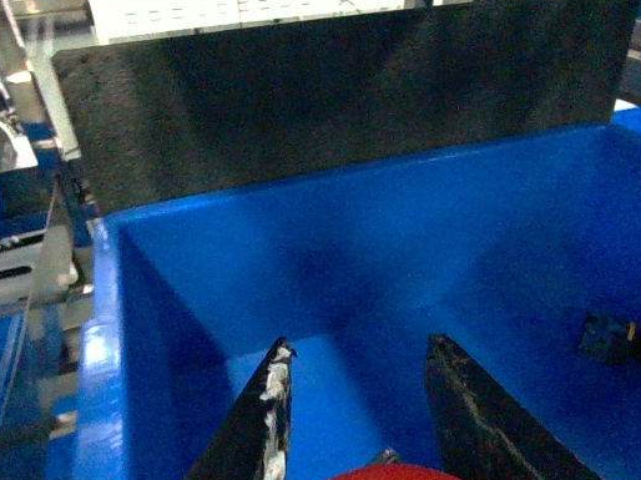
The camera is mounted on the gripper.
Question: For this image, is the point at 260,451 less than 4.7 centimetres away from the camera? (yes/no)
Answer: No

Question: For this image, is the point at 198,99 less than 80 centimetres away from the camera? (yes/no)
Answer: Yes

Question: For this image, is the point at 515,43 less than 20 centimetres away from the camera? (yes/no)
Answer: No

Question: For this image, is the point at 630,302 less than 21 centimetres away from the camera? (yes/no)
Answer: No

